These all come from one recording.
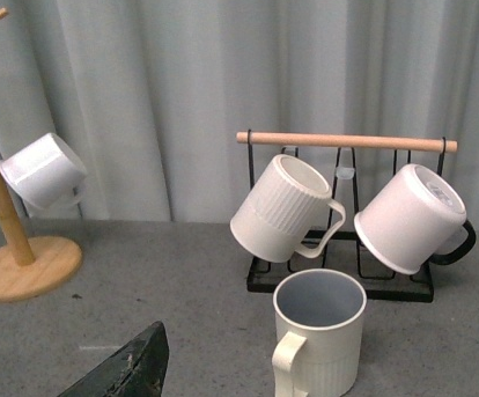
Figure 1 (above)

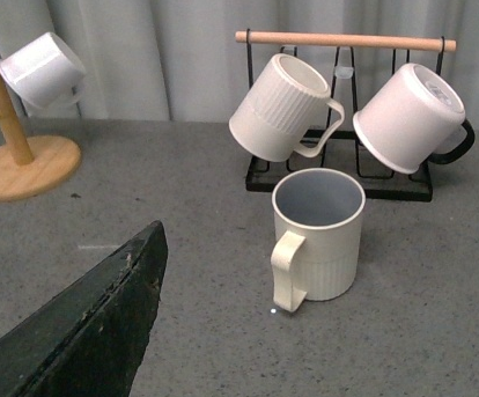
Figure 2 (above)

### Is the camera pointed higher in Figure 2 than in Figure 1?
no

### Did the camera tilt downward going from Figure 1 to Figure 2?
yes

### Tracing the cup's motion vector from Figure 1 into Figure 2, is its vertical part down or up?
up

